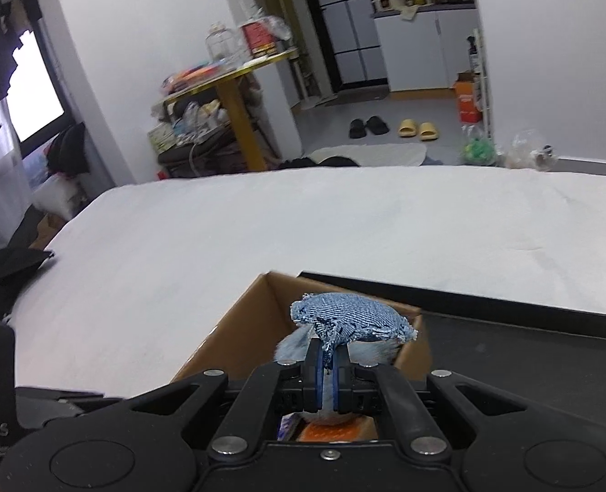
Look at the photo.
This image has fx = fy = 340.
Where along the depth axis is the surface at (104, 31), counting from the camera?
In camera coordinates, the surface at (104, 31) has a depth of 120.2 centimetres.
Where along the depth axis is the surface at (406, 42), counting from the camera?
In camera coordinates, the surface at (406, 42) has a depth of 214.9 centimetres.
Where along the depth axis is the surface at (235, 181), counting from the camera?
In camera coordinates, the surface at (235, 181) has a depth of 81.1 centimetres.
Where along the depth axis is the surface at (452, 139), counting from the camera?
In camera coordinates, the surface at (452, 139) has a depth of 167.3 centimetres.
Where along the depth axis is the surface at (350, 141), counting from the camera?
In camera coordinates, the surface at (350, 141) has a depth of 203.1 centimetres.
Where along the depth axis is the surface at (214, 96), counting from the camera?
In camera coordinates, the surface at (214, 96) has a depth of 158.7 centimetres.
